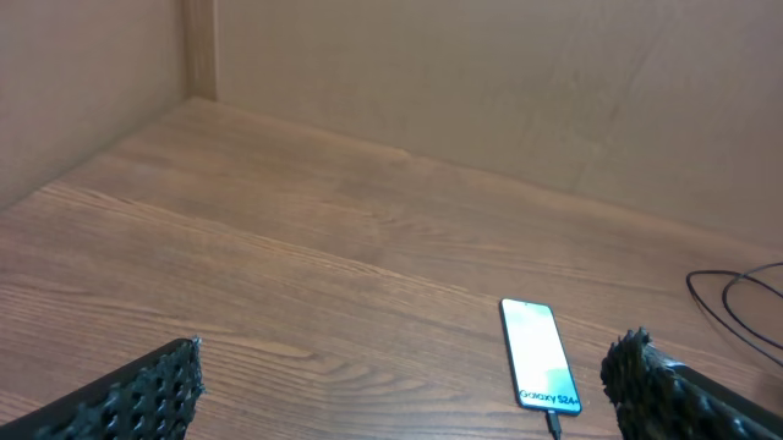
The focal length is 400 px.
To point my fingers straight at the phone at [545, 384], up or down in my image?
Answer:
down
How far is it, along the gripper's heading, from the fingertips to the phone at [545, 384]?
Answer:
26.6 cm
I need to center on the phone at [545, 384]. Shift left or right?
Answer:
right
